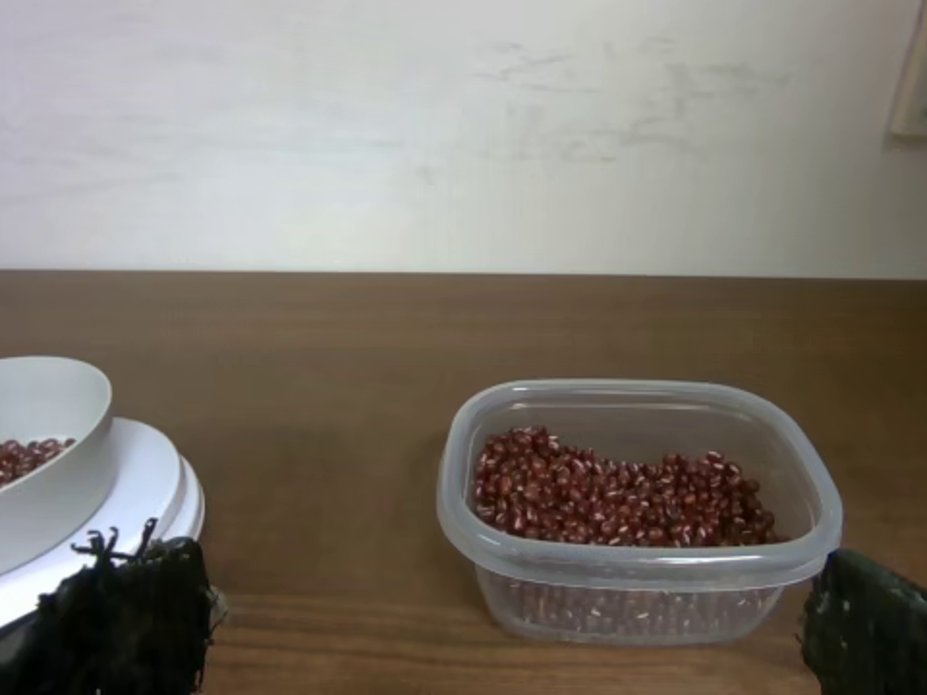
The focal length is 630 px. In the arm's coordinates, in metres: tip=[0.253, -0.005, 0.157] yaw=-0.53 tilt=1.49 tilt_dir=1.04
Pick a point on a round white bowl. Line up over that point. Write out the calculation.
Round white bowl: at (24, 398)
Going straight down, the gripper lands: below the picture
Error right in the picture ≈ -0.252 m
Error up in the picture ≈ 0.192 m
Picture right, in the arm's axes = (cos(yaw), sin(yaw)) = (cos(-0.53), sin(-0.53)) = (0.863, -0.506)
Picture up, in the arm's axes = (-sin(yaw), cos(yaw)) = (0.506, 0.863)
Move = error right * picture right + error up * picture up = -0.252 * (0.863, -0.506) + 0.192 * (0.506, 0.863) = (-0.120, 0.293) m
Target = tip + move = (0.253, -0.005) + (-0.120, 0.293) = (0.133, 0.288) m
Distance to move = sqrt((-0.120)^2 + 0.293^2) = 0.317 m
Already lined up (within 0.02 m)? 0.317 >= 0.02, so no
